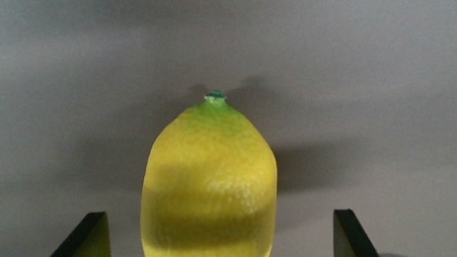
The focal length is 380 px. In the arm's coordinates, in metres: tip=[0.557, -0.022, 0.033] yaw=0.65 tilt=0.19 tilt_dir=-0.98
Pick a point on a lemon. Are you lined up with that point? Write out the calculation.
Lemon: pixel (209, 197)
Spot straight below the gripper: (222, 215)
Offset right in the image ≈ -0.004 m
Offset up in the image ≈ 0.019 m
Image right, in the arm's axes = (cos(yaw), sin(yaw)) = (cos(0.65), sin(0.65)) = (0.796, 0.605)
Image up, in the arm's axes = (-sin(yaw), cos(yaw)) = (-0.605, 0.796)
Move = offset right × image right + offset up × image up = -0.004 × (0.796, 0.605) + 0.019 × (-0.605, 0.796) = (-0.015, 0.013) m
Goal = tip + move = (0.557, -0.022) + (-0.015, 0.013) = (0.542, -0.009) m
Distance to move = √((-0.015)² + 0.013²) = 0.01985 m
Lined up (within 0.02 m)? 0.01985 < 0.02, so yes
